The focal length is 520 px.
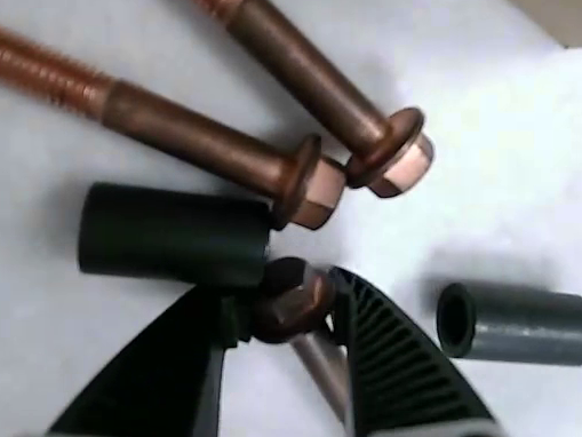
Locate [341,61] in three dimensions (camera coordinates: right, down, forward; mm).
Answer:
(10, -32, 106)

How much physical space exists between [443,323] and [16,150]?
101 mm

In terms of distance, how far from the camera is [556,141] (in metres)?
0.118

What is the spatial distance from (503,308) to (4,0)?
0.118 meters

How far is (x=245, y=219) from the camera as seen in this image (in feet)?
0.332

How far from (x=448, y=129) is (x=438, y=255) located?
30 mm

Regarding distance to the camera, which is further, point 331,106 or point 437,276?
point 437,276

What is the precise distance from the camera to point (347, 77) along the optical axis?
96 mm

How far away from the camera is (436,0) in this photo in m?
0.104

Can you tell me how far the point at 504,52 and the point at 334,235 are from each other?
0.177 ft

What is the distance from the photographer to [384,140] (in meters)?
0.095

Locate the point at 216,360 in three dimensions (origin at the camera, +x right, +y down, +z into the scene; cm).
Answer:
(-1.4, 2.8, 10.1)

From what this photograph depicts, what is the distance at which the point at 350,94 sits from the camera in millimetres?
95

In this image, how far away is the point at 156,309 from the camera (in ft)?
0.394

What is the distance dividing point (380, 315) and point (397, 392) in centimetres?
2.1

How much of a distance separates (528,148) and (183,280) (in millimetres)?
82

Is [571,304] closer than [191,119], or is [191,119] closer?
[191,119]

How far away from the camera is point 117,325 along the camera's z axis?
12.0cm

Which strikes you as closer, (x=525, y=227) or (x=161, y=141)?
(x=161, y=141)

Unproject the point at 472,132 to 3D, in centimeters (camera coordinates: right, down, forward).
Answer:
(4.1, -1.9, 11.4)

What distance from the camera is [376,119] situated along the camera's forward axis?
0.315 feet
